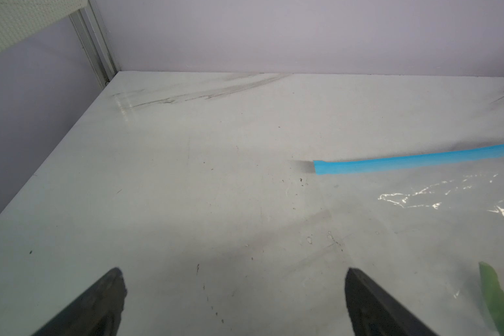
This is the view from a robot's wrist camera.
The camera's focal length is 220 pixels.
Operator: Which direction and how far sideways to align the fingertips with the green leaf at 498,302, in centimeters? A rough figure will do. Use a full sentence.
Robot: Centering the tool tip on the green leaf at 498,302 calls for a sideways translation of 18 centimetres right.
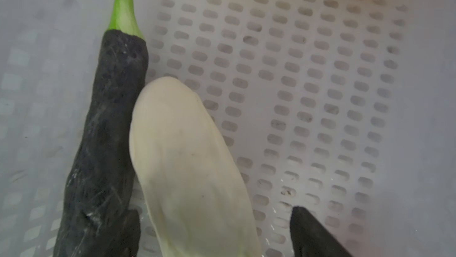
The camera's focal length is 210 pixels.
Operator: Which direction and how far sideways to align the fingertips with the eggplant at 108,126, in centimeters? A rough figure will do. Use a full sentence.
Robot: Centering the tool tip on the eggplant at 108,126 calls for a sideways translation of 6 centimetres left.
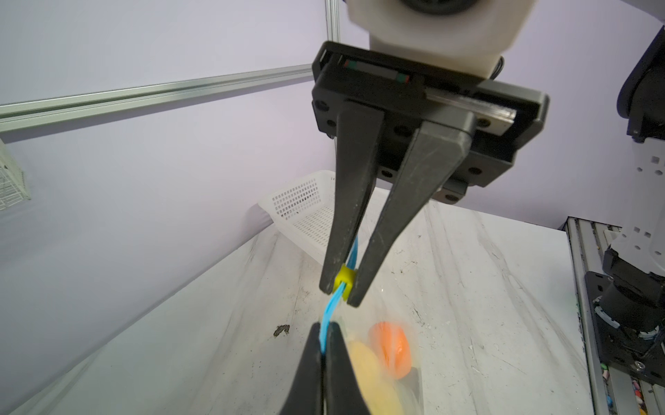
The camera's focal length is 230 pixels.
Operator: Which direction and how far sideways to align the fingertips with the yellow slider at 346,277, in centimeters? A rough figure will do. Use a full sentence.
Robot: Centering the tool tip on the yellow slider at 346,277 calls for a sideways translation of 1 centimetre right.
